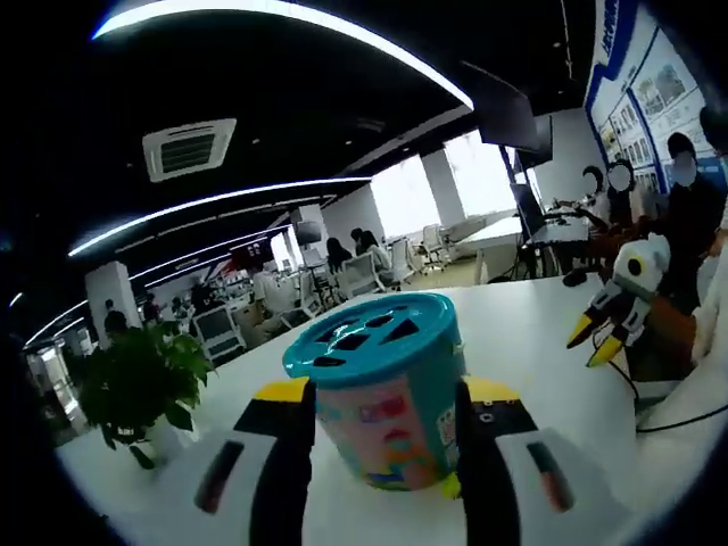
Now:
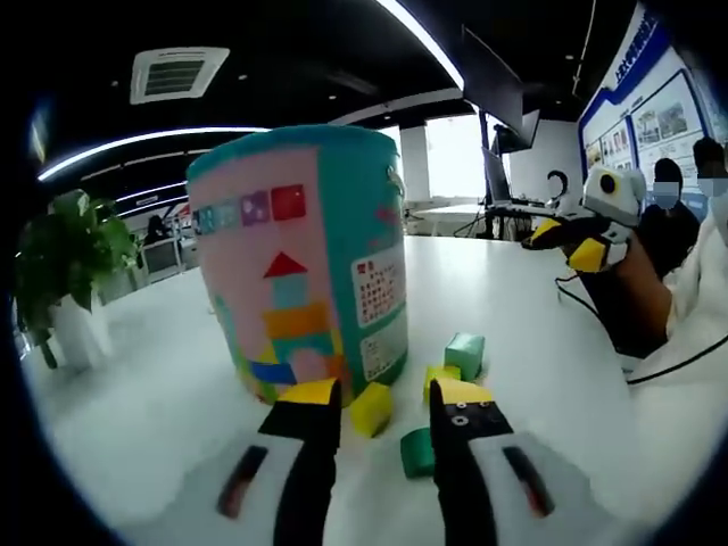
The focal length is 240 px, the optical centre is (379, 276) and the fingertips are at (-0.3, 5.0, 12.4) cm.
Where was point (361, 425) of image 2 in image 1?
[448, 495]
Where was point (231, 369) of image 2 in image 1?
[338, 463]
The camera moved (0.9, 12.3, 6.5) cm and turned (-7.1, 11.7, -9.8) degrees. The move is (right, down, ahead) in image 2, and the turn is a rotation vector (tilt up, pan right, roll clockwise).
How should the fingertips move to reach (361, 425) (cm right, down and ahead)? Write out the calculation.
Match in image 1: (448, 495)
Lens distortion: too large to triangulate
Depth ≈ 14.1 cm
Right of the camera ≈ -1.3 cm
Down from the camera ≈ 10.2 cm
Offset = (right, down, depth) − fingertips = (-1.3, 10.2, 14.1) − (-0.3, 5.0, 12.4) = (-1.0, 5.2, 1.7) cm
Would the fingertips close on that exact spot? no
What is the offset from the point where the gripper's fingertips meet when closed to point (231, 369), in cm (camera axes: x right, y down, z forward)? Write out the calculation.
Match in image 1: (338, 463)
Lens distortion: too large to triangulate
Depth ≈ 21.5 cm
Right of the camera ≈ -16.5 cm
Down from the camera ≈ 10.3 cm
Offset = (right, down, depth) − fingertips = (-16.5, 10.3, 21.5) − (-0.3, 5.0, 12.4) = (-16.2, 5.3, 9.1) cm
Would the fingertips close on that exact spot? no
